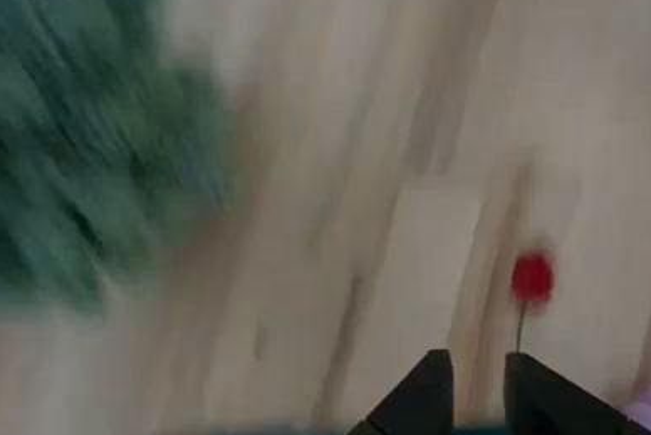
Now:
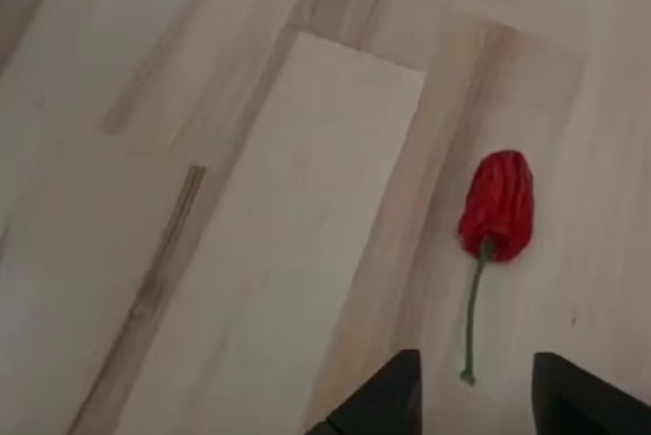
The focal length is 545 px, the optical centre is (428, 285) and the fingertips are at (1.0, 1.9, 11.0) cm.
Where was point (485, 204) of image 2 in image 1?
[521, 285]
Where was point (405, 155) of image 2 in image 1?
[472, 254]
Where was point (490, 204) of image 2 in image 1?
[524, 286]
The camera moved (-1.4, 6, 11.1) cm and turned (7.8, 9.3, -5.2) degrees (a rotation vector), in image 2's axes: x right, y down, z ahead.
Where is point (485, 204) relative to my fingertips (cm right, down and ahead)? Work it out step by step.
In image 1: (521, 285)
Lens distortion: small
Corrected for the turn = (521, 285) rotated by (-7.8, -9.3, 5.2) degrees = (428, 364)
Disparity in y = 364 - 204 = 160 px
Pixels from centre = 364 - 285 = 79 px
Depth = (focal length · move down - pixels from centre · move ahead) / disparity = (545 · 6 - 79 · 11.1) / 160 = (3270 - 876.9) / 160 = 2393.1 / 160 = 15.0 cm
Right of the camera = (x - centre x) · depth / focal length = (485 - 428) · 15.0 / 545 = 1.6 cm
Down from the camera = (y - centre y) · depth / focal length = (204 - 285) · 15.0 / 545 = -2.2 cm
From the fingertips = (right, down, depth) - fingertips = (1.6, -2.2, 15.0) - (1.0, 1.9, 11.0) = (0.6, -4.1, 4.0) cm
Would closing now pinch that exact spot? no
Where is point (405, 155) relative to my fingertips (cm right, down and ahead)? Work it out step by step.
In image 1: (472, 254)
Lens distortion: small
Corrected for the turn = (472, 254) rotated by (-7.8, -9.3, 5.2) degrees = (383, 328)
Disparity in y = 328 - 155 = 173 px
Pixels from centre = 328 - 285 = 43 px
Depth = (focal length · move down - pixels from centre · move ahead) / disparity = (545 · 6 - 43 · 11.1) / 173 = (3270 - 477.3) / 173 = 2792.7 / 173 = 16.1 cm
Right of the camera = (x - centre x) · depth / focal length = (405 - 428) · 16.1 / 545 = -0.7 cm
Down from the camera = (y - centre y) · depth / focal length = (155 - 285) · 16.1 / 545 = -3.8 cm
From the fingertips = (right, down, depth) - fingertips = (-0.7, -3.8, 16.1) - (1.0, 1.9, 11.0) = (-1.7, -5.7, 5.1) cm
Would closing now pinch that exact spot? no
